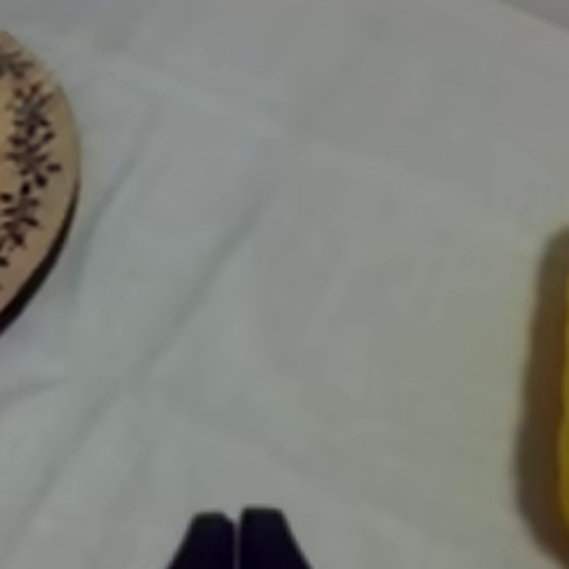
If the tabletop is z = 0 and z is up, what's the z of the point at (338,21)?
0.000 meters.
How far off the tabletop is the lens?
0.268 meters.
